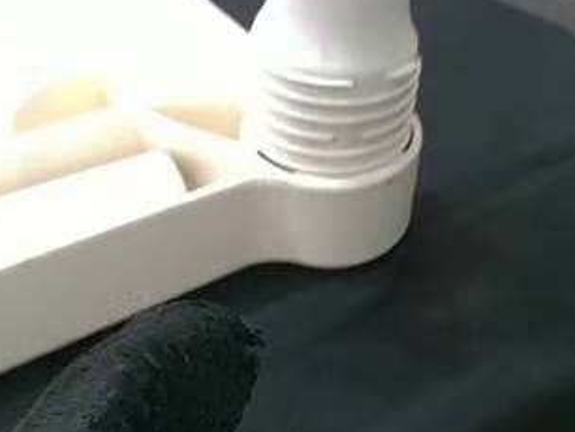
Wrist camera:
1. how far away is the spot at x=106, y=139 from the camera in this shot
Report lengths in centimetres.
29.7 centimetres
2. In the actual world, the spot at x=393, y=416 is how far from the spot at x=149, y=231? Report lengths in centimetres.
9.6 centimetres
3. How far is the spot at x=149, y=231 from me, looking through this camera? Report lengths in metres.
0.251 metres
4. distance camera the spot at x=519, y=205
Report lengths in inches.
11.8 inches
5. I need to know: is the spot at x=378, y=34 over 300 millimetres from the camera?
no
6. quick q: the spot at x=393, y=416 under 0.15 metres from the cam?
no
